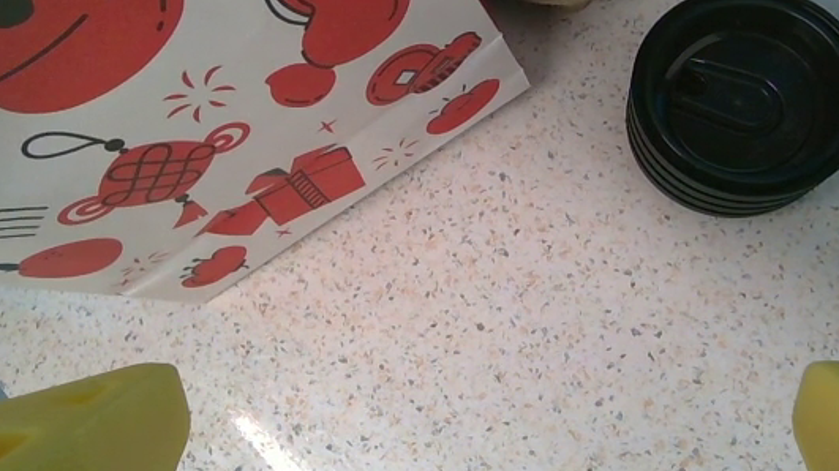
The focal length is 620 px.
* **the glossy round black lid near (752,95) left/right of gripper:** right
